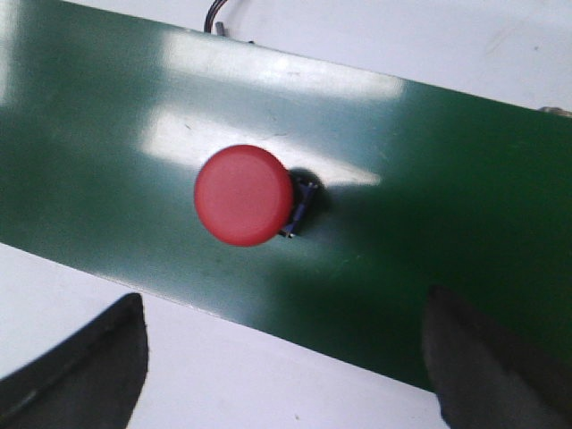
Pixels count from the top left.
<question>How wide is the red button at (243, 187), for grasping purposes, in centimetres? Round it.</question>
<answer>3 centimetres</answer>
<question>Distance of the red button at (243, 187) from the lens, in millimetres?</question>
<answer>151 millimetres</answer>
